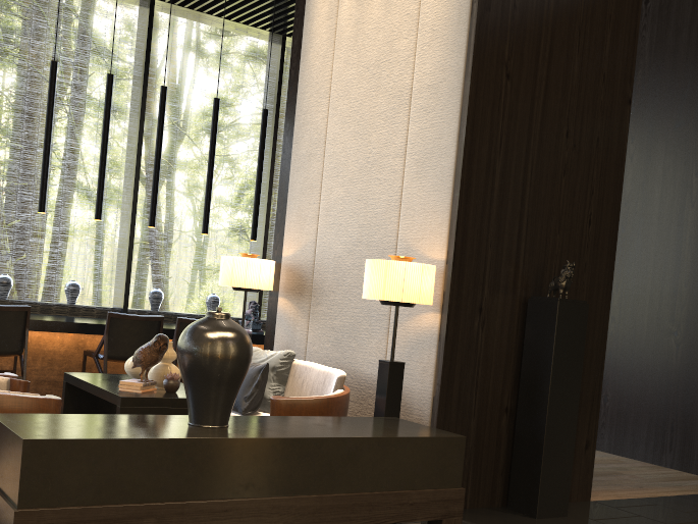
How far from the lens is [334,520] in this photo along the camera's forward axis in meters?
3.70

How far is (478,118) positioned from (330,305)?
1662 millimetres

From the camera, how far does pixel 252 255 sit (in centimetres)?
632

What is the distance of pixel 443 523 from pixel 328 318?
2.13m

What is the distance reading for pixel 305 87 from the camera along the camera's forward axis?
21.3 feet

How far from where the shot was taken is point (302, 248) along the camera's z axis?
6288mm

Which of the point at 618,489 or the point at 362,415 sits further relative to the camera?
the point at 618,489

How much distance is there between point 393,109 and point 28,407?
109 inches

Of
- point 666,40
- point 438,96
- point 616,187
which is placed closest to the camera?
point 438,96

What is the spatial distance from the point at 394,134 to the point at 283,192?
1.38 m

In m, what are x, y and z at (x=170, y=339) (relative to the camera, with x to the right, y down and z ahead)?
(-1.63, 0.72, 8.31)

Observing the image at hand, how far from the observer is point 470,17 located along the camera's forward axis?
4.97 m

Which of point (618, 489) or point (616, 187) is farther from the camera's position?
point (618, 489)

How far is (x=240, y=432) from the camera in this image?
3.62m

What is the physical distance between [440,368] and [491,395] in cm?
38

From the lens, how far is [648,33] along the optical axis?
305 inches

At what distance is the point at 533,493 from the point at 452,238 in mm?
1466

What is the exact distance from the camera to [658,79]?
24.9 ft

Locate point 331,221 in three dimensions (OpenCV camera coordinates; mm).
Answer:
(-111, -261, 5981)

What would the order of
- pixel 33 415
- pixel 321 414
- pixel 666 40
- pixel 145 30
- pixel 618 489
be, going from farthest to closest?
pixel 145 30 → pixel 666 40 → pixel 618 489 → pixel 321 414 → pixel 33 415

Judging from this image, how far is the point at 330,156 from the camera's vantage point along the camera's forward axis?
6.08 metres

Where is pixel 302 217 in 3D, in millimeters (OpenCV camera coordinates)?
(-322, -304, 6333)
